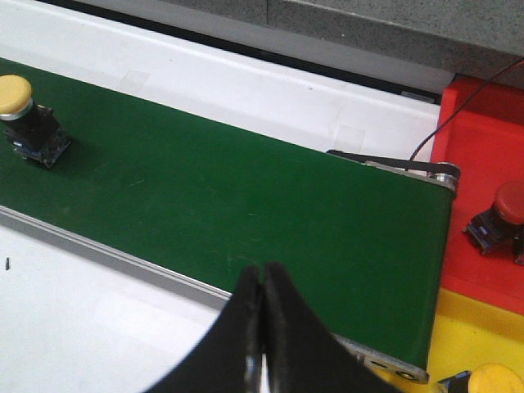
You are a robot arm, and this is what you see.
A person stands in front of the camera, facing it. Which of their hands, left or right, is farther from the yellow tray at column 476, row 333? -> right
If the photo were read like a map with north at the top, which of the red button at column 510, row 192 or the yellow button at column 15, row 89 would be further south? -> the red button
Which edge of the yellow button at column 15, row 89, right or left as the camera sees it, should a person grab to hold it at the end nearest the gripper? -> right
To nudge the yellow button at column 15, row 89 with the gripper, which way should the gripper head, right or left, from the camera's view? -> left
